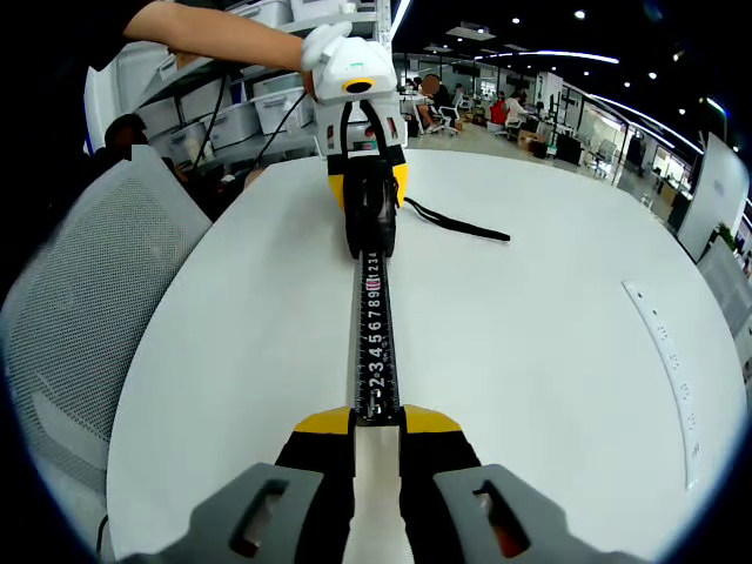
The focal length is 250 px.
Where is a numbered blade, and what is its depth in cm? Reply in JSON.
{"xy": [377, 393], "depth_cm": 12.5}
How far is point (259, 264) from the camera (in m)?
0.241
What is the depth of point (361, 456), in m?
0.121
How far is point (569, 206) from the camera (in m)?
0.335
